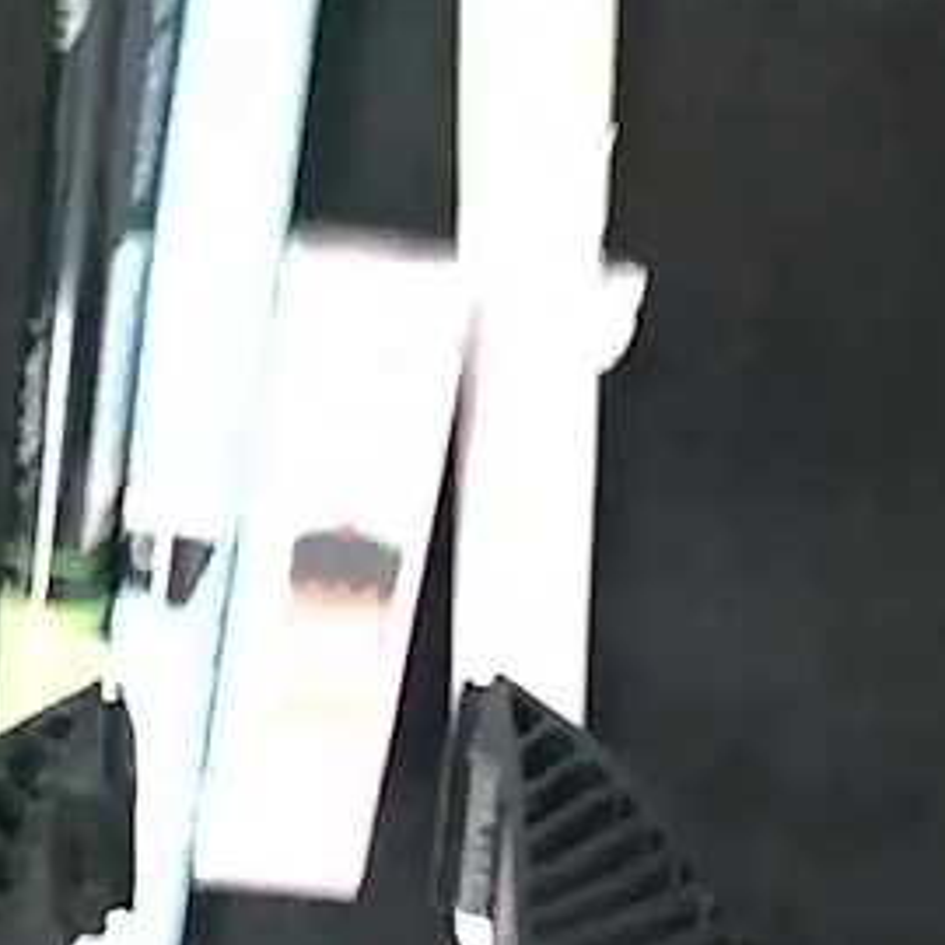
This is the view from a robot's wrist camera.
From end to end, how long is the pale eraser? 0.068 m
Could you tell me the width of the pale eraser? 0.018 m
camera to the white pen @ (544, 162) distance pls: 0.141 m
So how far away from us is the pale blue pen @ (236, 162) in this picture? 0.141 m
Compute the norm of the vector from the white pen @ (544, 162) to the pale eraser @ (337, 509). 0.036 m
